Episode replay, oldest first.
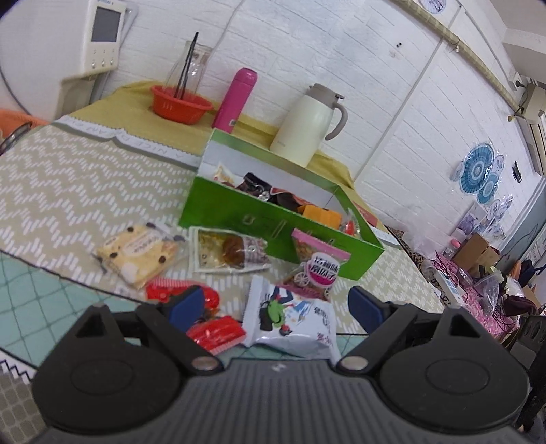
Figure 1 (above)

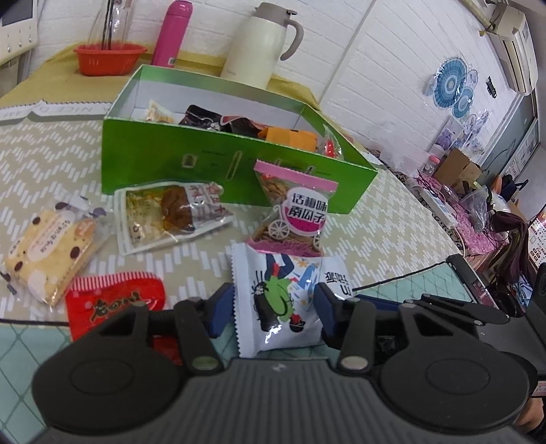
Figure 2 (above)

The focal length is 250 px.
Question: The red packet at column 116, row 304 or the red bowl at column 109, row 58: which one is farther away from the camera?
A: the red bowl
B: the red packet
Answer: A: the red bowl

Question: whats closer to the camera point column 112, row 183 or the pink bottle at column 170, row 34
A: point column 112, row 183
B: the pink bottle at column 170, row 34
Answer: A: point column 112, row 183

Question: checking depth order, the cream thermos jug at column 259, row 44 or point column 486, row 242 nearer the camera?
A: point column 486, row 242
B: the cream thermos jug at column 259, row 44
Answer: B: the cream thermos jug at column 259, row 44

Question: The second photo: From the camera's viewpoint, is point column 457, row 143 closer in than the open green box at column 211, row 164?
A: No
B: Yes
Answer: A: No

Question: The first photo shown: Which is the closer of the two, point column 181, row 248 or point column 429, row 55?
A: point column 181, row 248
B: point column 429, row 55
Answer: A: point column 181, row 248

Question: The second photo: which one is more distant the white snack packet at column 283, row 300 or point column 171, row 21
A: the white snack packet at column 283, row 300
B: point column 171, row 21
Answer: B: point column 171, row 21

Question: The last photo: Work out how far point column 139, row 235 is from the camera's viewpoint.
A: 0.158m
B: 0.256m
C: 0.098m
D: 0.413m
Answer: A: 0.158m

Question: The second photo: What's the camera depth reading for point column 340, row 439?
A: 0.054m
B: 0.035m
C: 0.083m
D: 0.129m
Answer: B: 0.035m

